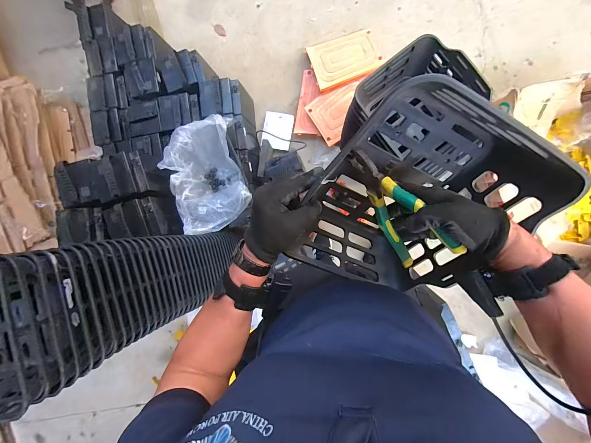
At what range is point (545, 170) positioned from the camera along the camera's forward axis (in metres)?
0.291

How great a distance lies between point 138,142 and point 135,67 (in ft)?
0.959

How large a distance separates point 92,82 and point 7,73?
349 mm

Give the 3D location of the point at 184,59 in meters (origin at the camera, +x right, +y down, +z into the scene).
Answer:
(-0.448, -0.654, 1.033)

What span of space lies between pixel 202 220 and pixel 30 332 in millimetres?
696

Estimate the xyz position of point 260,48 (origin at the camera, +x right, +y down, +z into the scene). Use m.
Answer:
(-0.164, -0.820, 1.212)

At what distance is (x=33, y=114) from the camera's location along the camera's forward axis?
3.331ft

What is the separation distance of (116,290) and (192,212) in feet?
1.697

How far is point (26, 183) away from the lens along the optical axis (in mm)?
1008

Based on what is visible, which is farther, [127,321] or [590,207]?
[590,207]

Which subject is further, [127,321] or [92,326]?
[127,321]

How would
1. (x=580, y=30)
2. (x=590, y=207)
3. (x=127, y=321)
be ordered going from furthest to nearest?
(x=590, y=207) → (x=580, y=30) → (x=127, y=321)

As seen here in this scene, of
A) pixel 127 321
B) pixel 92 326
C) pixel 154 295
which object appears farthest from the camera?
pixel 154 295

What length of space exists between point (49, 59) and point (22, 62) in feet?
0.308

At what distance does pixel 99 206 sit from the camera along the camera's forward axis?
36.65 inches

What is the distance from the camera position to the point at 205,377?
0.332m

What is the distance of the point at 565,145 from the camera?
1.081m

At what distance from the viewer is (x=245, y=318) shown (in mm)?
374

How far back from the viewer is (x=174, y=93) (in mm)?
1077

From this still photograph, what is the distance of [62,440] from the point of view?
3.942ft

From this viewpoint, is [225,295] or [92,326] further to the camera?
[92,326]

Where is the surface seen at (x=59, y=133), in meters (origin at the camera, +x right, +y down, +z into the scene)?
(-1.045, -0.391, 1.132)

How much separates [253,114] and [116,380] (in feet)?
5.271
